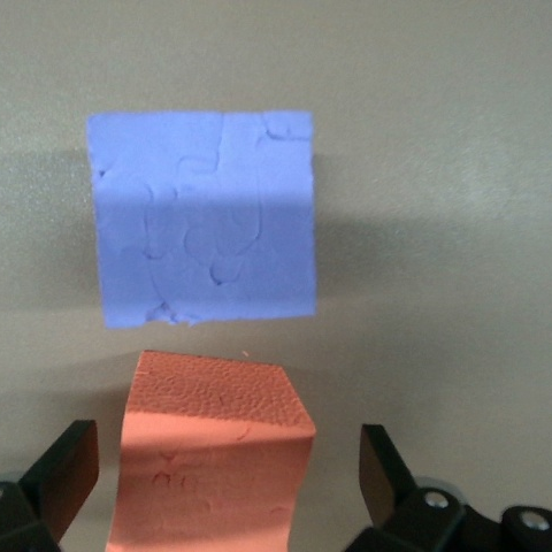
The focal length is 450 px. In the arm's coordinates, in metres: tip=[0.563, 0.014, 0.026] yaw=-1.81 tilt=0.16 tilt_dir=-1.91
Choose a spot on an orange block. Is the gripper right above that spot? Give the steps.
Orange block: pixel (215, 460)
Spot straight below the gripper: (229, 449)
Offset right in the picture ≈ -0.007 m
Offset up in the picture ≈ 0.011 m (measured parallel to the ground, though from here the point appears below the landing spot)
Picture right, in the arm's axes = (cos(yaw), sin(yaw)) = (cos(-1.81), sin(-1.81)) = (-0.237, -0.972)
Picture up, in the arm's axes = (-sin(yaw), cos(yaw)) = (0.972, -0.237)
Move = offset right × picture right + offset up × picture up = -0.007 × (-0.237, -0.972) + 0.011 × (0.972, -0.237) = (0.012, 0.004) m
New position = tip + move = (0.563, 0.014) + (0.012, 0.004) = (0.575, 0.018) m
Distance to move = √(0.012² + 0.004²) = 0.013 m
Lined up (within 0.02 m)? 0.013 < 0.02, so yes
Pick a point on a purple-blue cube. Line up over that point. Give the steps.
Purple-blue cube: pixel (202, 220)
Spot straight below the gripper: (229, 449)
Offset right in the picture ≈ -0.009 m
Offset up in the picture ≈ 0.083 m
Picture right, in the arm's axes = (cos(yaw), sin(yaw)) = (cos(-1.81), sin(-1.81)) = (-0.237, -0.972)
Picture up, in the arm's axes = (-sin(yaw), cos(yaw)) = (0.972, -0.237)
Move = offset right × picture right + offset up × picture up = -0.009 × (-0.237, -0.972) + 0.083 × (0.972, -0.237) = (0.083, -0.011) m
New position = tip + move = (0.563, 0.014) + (0.083, -0.011) = (0.646, 0.003) m
Distance to move = √(0.083² + (-0.011)²) = 0.084 m
Lined up already (within 0.02 m)? 0.084 ≥ 0.02, so no
